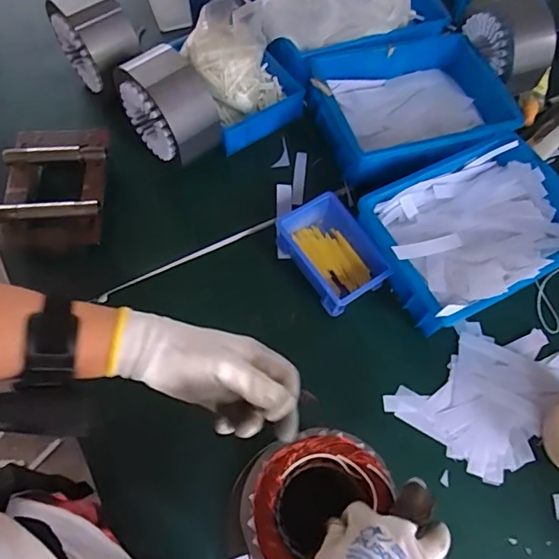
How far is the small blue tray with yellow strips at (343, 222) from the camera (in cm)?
68.8
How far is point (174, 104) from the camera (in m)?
0.657
